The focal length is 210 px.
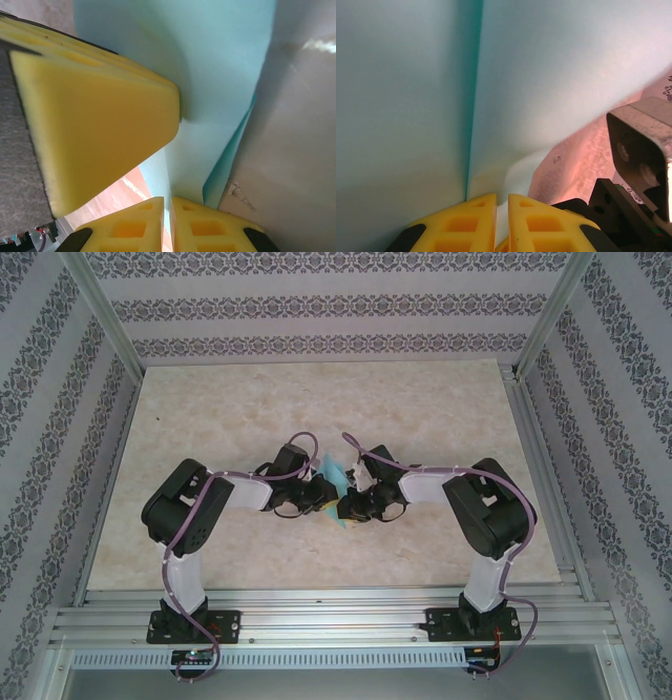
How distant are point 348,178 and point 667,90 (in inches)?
25.66

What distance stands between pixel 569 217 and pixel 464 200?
1.56 inches

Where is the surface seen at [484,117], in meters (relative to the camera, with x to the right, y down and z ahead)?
(-0.006, -0.004, 0.074)

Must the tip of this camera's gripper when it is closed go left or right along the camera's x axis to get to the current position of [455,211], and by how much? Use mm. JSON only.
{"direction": "left", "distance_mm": 17}

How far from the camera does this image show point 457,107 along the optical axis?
63 mm

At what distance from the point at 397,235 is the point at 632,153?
0.098m

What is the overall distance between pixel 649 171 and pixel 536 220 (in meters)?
0.053

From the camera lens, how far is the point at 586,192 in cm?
29.0

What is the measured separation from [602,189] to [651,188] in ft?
0.114

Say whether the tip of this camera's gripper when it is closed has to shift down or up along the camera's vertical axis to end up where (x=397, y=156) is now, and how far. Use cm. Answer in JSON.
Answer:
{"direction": "up", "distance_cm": 2.7}

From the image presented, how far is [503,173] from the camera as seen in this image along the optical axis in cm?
9.3

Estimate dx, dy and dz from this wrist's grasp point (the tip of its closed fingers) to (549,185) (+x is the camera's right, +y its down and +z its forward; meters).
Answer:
(0.036, 0.009, 0.063)

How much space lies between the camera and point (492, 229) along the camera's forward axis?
0.224 ft

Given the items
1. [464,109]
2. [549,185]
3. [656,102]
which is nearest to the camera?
[464,109]

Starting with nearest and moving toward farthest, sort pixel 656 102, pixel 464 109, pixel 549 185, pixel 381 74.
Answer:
pixel 381 74 < pixel 464 109 < pixel 656 102 < pixel 549 185

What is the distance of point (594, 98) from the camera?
0.080m

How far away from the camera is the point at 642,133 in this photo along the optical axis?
79 mm

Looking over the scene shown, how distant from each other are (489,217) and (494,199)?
13 mm

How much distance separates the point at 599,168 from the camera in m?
0.312

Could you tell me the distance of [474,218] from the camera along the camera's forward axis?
0.227 feet

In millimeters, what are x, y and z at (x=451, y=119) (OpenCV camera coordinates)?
(-15, -3, 63)

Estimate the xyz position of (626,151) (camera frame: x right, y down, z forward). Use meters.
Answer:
(0.059, 0.011, 0.096)

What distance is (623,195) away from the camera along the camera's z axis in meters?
0.107

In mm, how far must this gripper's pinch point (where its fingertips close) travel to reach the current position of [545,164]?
54

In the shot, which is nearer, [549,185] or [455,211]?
[455,211]

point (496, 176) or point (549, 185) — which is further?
point (549, 185)
